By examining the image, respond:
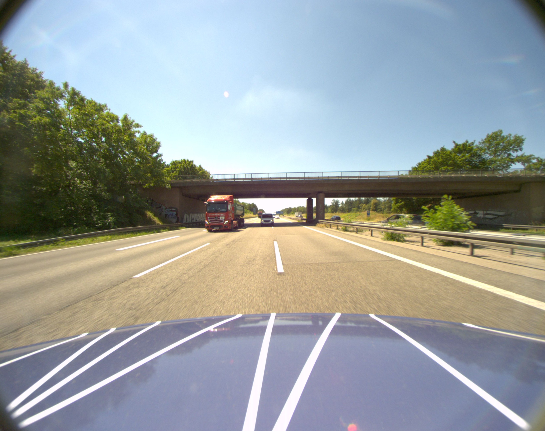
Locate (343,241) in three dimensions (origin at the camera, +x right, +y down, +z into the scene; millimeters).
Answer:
(4132, 1395, 11335)

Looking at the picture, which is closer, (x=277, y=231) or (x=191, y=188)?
(x=277, y=231)

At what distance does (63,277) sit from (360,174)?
1075 inches

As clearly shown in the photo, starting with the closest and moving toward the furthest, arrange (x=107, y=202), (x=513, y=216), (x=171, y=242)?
(x=171, y=242)
(x=107, y=202)
(x=513, y=216)

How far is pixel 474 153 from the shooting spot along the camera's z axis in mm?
38198

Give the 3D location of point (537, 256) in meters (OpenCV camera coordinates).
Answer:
(6.40, 0.93, 4.65)

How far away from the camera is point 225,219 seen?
61.4 ft

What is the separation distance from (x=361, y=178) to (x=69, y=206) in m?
32.7

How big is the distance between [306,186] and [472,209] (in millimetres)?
27713

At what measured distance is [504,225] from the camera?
21878 millimetres

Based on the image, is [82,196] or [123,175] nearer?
[82,196]

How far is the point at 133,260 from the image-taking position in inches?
299

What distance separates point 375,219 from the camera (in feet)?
184

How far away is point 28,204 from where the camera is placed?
15.9 metres

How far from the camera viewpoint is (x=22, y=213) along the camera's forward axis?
15167 millimetres

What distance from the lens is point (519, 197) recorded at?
2498 centimetres

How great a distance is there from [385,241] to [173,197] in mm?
28364

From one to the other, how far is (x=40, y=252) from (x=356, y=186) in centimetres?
2975

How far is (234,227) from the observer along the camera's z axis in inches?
815

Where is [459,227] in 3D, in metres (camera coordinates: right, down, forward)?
(8.25, 0.44, 8.50)

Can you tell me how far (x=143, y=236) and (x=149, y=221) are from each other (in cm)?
901

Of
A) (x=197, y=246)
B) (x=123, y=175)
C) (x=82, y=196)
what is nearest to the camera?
(x=197, y=246)

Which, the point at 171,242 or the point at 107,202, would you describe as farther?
the point at 107,202
